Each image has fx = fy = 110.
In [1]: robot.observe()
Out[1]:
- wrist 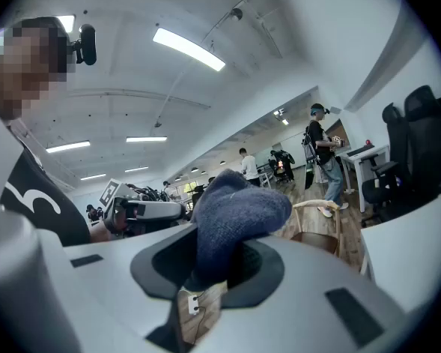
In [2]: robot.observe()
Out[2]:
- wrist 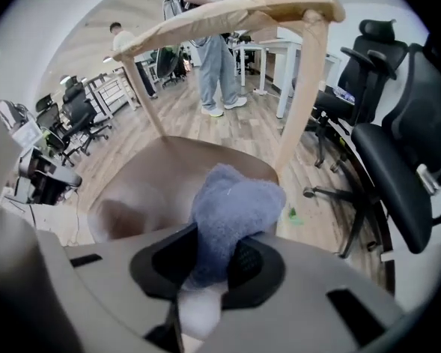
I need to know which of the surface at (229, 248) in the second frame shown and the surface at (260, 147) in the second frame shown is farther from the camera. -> surface at (260, 147) in the second frame shown
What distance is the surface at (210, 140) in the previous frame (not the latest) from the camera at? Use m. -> 3.6
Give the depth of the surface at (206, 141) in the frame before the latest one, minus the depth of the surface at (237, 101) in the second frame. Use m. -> 2.5
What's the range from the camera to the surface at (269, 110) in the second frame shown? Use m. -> 1.2
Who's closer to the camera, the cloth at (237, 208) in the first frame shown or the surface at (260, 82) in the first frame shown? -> cloth at (237, 208) in the first frame shown
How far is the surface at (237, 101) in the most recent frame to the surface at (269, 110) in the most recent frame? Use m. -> 0.4
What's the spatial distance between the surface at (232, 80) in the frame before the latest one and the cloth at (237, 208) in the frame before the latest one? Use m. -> 3.7
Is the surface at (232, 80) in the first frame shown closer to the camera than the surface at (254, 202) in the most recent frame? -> nope
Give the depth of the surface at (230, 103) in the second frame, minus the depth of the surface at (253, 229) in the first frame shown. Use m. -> 1.1
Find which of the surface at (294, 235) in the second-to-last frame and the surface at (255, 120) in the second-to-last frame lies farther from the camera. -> surface at (255, 120) in the second-to-last frame
